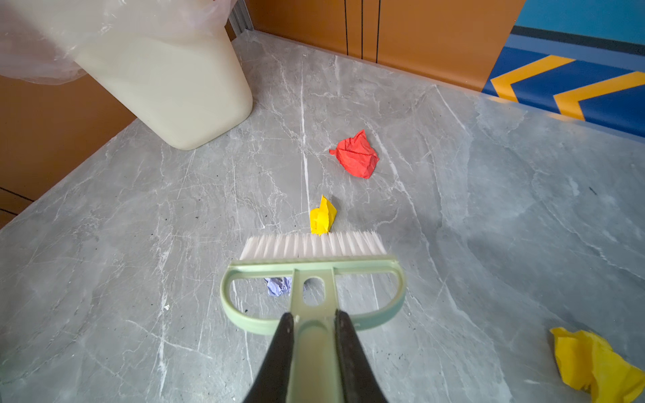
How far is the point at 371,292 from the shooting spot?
10.03 inches

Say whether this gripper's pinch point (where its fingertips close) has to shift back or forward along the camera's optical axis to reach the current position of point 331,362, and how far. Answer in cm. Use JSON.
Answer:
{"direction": "back", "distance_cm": 2.6}

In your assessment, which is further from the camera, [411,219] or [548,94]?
[548,94]

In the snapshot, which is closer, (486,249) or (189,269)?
(486,249)

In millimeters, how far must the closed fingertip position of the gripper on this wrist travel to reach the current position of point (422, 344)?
191

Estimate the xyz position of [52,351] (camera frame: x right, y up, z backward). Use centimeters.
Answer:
(-33.9, -19.1, -29.3)

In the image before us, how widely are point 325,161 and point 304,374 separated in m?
0.307

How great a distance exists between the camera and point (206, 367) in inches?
9.88

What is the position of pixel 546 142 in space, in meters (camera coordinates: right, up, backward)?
(0.308, 0.064, -0.301)

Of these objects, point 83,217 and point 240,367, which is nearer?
point 240,367

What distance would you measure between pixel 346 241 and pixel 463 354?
185 mm

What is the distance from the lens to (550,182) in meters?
0.275

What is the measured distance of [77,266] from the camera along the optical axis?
13.78 inches

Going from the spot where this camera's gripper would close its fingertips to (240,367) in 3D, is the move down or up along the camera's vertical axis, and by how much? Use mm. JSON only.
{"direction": "down", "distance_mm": 124}

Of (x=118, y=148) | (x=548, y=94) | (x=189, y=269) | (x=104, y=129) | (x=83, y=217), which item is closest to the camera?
(x=189, y=269)

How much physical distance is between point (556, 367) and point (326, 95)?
433mm

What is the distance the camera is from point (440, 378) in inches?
8.27

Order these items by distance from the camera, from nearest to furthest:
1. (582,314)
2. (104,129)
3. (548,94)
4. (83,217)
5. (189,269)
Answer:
1. (582,314)
2. (189,269)
3. (548,94)
4. (83,217)
5. (104,129)

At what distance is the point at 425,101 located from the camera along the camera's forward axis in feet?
1.230

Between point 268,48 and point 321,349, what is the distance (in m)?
0.616

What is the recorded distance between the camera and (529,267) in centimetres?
23.8

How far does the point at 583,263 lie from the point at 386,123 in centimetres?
27.2

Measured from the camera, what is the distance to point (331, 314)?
89mm

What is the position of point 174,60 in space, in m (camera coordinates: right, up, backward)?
(-0.189, 0.168, -0.305)

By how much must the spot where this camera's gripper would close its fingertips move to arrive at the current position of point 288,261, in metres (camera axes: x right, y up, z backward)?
(-0.013, 0.017, -0.026)

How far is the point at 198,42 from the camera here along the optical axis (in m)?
0.306

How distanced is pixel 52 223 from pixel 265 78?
0.470m
